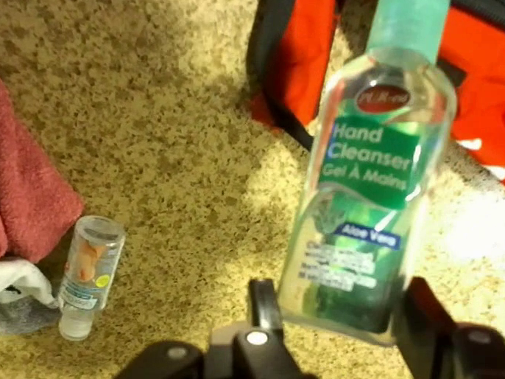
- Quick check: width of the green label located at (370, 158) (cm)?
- 2.5 cm
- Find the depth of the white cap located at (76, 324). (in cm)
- 40.3 cm
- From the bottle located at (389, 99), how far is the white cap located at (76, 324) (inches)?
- 12.5 in
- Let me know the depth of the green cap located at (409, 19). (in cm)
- 15.5 cm
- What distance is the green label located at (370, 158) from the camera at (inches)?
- 5.8 in
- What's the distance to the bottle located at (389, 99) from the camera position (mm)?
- 147 mm
